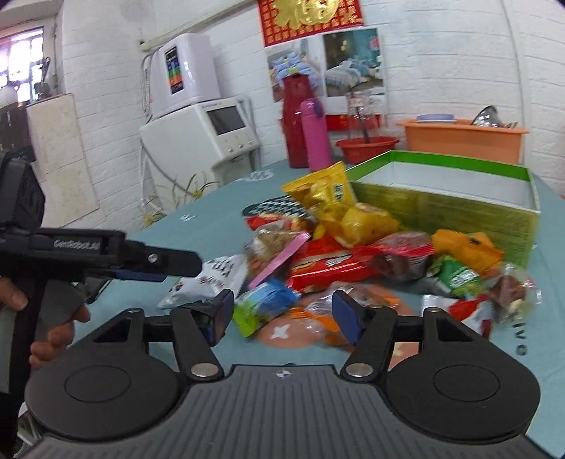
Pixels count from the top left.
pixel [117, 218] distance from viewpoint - 961 mm
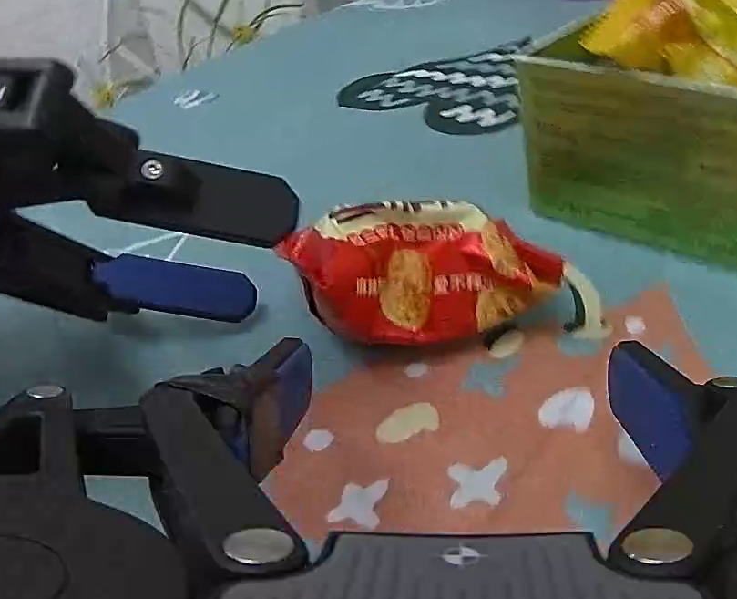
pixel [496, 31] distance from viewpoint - 497 mm
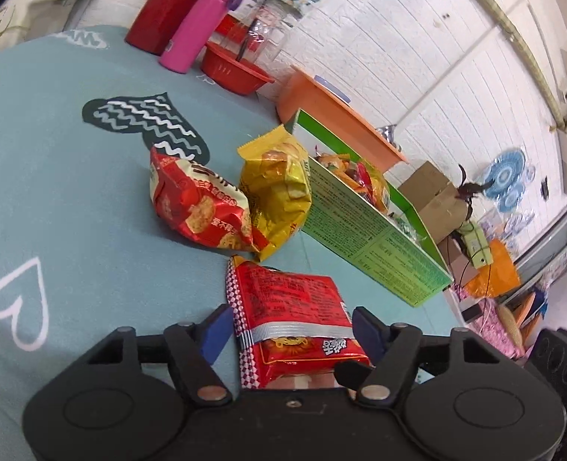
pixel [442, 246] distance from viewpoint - 967 mm
